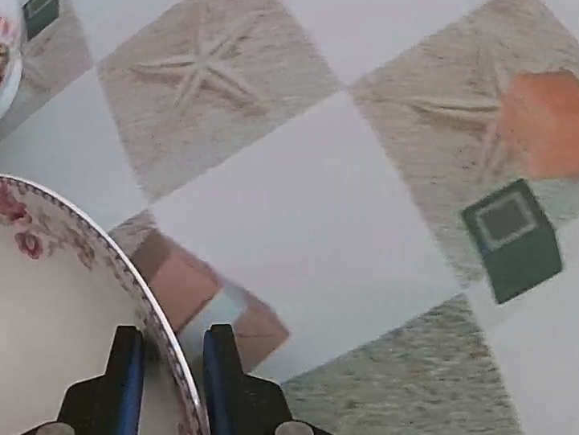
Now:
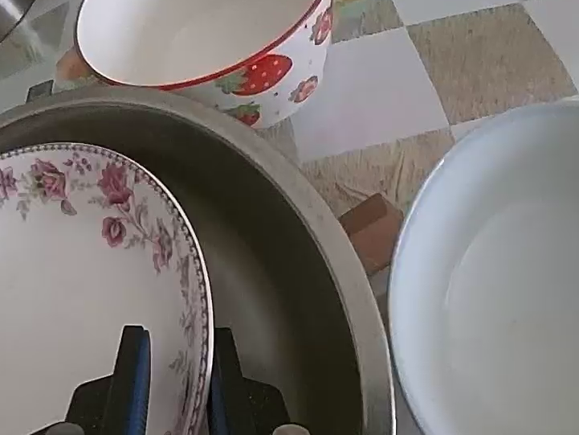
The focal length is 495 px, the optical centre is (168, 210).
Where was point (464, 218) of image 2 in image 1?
out of view
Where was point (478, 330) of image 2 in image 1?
out of view
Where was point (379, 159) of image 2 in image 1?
out of view
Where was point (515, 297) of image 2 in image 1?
out of view
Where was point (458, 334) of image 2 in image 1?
out of view
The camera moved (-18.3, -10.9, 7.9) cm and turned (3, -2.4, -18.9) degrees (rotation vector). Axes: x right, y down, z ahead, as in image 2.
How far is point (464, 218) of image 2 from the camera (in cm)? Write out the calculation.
Same point in image 1: out of view, so can't triangulate
Estimated depth ≈ 12.8 cm
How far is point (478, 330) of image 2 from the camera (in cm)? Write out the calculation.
Same point in image 1: out of view, so can't triangulate
Estimated depth ≈ 12.6 cm
